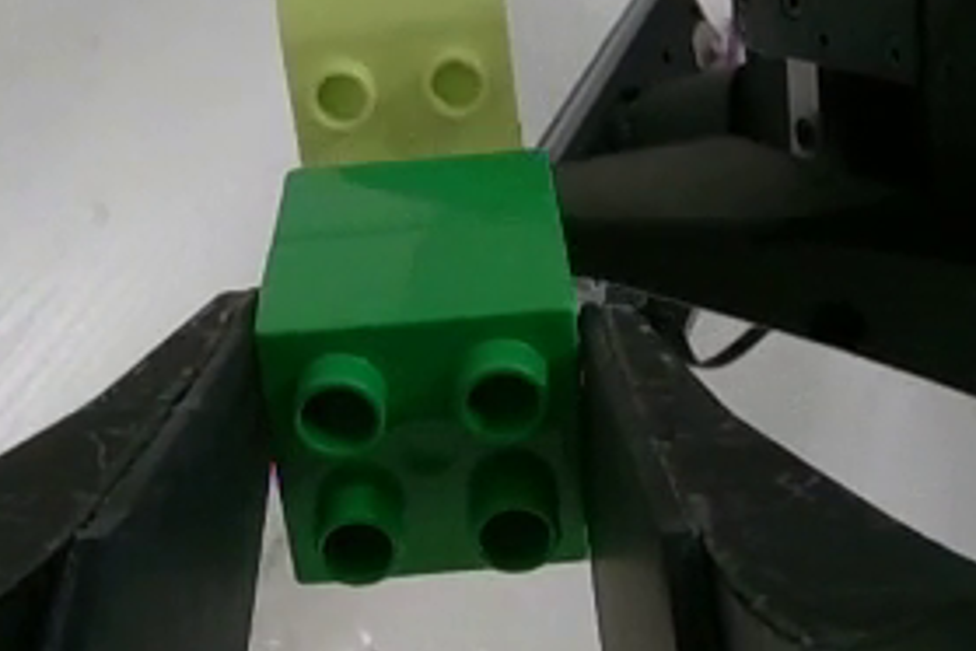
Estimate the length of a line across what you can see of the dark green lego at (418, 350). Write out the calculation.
Actual size ~ 4.7 cm
Edge pixels: (403, 164), (437, 572)
Size in pixels = sqrt((437 - 403)**2 + (572 - 164)**2) = 409 px
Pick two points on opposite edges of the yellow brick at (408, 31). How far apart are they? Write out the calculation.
Actual size ~ 3.1 cm
Edge pixels: (281, 43), (504, 23)
Size in pixels = sqrt((504 - 281)**2 + (43 - 23)**2) = 224 px
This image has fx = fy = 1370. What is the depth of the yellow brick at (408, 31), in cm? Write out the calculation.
Depth = focal length * actual size / size in pixels = 1370 * 3.1 / 224 = 19.0 cm
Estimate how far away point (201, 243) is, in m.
0.420
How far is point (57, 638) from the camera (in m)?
0.073
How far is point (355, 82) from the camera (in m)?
0.189
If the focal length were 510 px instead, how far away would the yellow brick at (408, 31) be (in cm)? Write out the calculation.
Depth = focal length * actual size / size in pixels = 510 * 3.1 / 224 = 7.1 cm
